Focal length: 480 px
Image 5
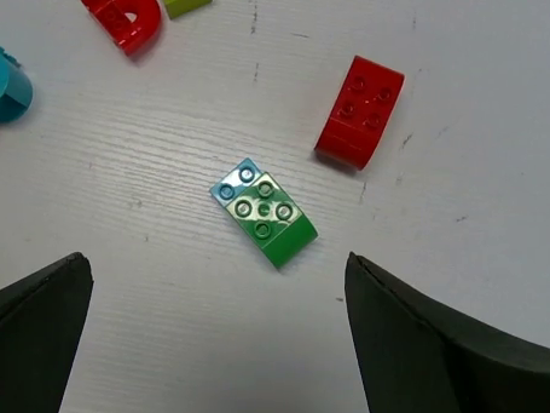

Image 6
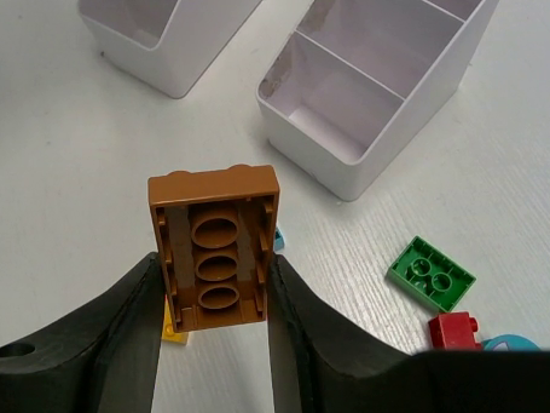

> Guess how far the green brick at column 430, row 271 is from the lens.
33.1 cm.
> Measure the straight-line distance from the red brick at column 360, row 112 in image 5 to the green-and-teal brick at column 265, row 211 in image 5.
7.9 cm.
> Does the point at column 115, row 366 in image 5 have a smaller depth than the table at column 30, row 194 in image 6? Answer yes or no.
Yes.
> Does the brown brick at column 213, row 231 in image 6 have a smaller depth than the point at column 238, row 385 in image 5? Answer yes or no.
Yes.
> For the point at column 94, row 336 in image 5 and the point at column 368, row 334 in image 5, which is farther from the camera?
The point at column 94, row 336 in image 5.
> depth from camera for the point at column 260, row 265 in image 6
14.1 cm.
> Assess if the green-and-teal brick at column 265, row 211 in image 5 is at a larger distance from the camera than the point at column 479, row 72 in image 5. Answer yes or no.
No.
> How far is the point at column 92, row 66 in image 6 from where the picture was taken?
45.5 cm.
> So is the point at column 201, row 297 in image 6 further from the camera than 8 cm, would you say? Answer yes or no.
Yes.
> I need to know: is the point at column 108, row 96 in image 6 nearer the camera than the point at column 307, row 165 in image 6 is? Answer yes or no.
No.
